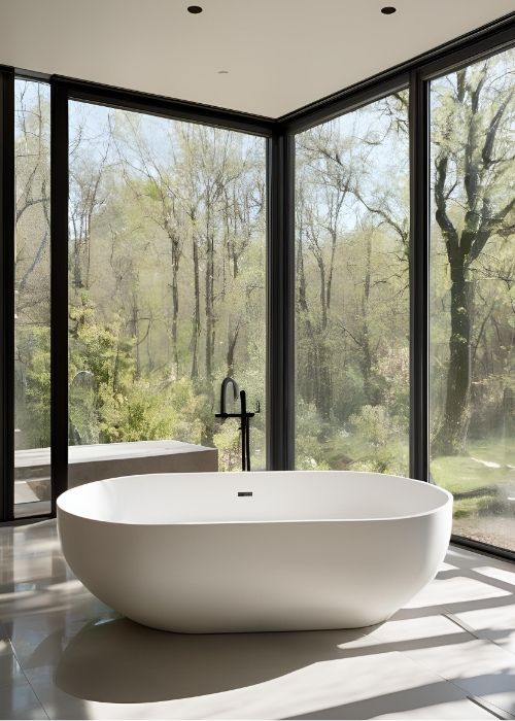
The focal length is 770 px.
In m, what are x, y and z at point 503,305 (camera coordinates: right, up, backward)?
(1.31, 0.29, -4.09)

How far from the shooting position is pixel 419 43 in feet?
14.1

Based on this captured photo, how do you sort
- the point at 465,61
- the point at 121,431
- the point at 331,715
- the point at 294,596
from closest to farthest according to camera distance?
the point at 331,715 → the point at 294,596 → the point at 465,61 → the point at 121,431

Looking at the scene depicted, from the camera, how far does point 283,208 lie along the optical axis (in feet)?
19.2

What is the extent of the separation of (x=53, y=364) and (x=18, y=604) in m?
1.82

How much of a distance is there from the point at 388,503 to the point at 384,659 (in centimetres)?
113

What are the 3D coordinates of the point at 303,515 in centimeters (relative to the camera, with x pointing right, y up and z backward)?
(24, -82, -408)

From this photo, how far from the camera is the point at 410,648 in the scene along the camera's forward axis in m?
2.89

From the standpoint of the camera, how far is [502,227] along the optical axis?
4.10 metres

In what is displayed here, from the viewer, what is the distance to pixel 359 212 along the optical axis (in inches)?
203

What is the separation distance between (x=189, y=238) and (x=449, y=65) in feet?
6.83

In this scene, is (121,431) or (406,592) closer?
(406,592)

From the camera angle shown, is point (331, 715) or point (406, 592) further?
point (406, 592)

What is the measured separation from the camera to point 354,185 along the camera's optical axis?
518cm

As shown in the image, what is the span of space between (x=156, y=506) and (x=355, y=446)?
5.48 ft

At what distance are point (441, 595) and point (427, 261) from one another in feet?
6.54

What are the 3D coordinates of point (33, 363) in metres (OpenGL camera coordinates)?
(-1.40, -0.02, -4.82)

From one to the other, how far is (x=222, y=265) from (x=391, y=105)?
1.62 m

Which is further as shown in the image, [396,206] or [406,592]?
[396,206]

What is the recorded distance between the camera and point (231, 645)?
9.59ft

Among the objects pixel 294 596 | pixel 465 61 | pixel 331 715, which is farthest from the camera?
pixel 465 61

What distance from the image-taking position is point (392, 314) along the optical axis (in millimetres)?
4895

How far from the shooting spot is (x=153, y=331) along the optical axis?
5289 millimetres
